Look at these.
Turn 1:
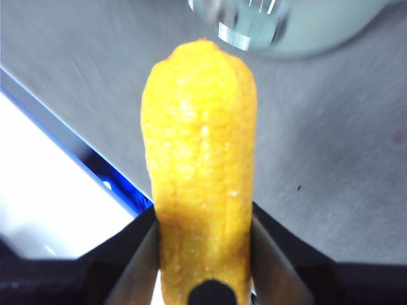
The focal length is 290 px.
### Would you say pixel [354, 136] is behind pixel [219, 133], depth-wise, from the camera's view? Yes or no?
Yes.

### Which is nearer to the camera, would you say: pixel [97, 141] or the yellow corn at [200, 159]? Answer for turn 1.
The yellow corn at [200, 159].

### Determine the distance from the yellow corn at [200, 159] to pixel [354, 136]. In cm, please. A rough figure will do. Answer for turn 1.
Roughly 31 cm.

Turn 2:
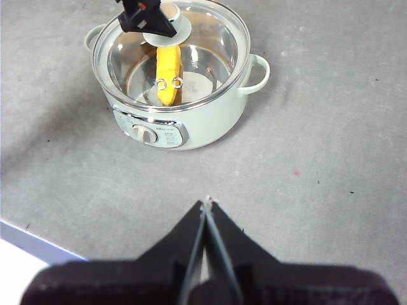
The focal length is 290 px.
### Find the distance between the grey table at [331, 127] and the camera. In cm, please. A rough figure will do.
Roughly 51 cm.

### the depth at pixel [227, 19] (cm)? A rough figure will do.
Roughly 45 cm.

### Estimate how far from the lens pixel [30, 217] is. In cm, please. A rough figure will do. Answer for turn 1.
Roughly 36 cm.

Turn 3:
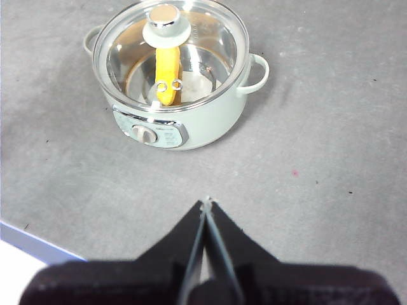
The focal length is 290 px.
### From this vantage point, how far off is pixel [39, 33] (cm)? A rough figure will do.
Roughly 66 cm.

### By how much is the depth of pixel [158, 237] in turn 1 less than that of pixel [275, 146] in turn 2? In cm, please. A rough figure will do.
40 cm.

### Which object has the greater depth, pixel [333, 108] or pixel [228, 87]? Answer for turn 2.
Pixel [333, 108].

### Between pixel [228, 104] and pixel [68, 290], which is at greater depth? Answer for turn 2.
Pixel [228, 104].

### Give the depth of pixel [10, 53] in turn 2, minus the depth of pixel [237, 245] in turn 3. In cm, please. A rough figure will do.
55 cm.

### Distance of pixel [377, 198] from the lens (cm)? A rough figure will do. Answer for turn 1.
Roughly 34 cm.

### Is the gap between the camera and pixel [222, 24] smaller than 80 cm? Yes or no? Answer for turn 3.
Yes.

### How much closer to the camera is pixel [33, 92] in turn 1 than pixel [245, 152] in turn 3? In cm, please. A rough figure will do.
14 cm.

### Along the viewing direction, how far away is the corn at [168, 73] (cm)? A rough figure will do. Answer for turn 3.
Roughly 47 cm.

